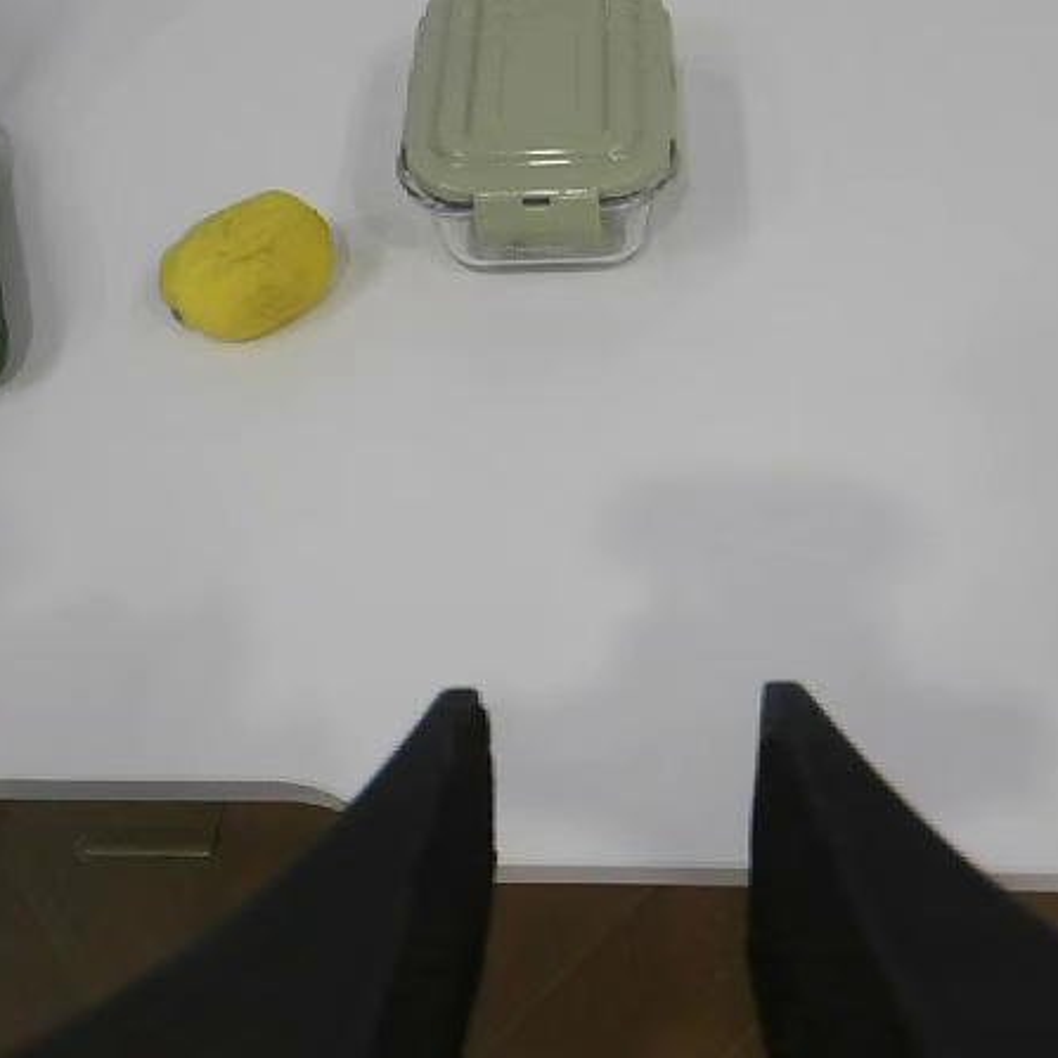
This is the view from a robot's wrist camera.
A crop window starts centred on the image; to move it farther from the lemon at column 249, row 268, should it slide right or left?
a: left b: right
b: right
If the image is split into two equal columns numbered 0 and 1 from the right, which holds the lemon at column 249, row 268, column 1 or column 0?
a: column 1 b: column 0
a: column 1
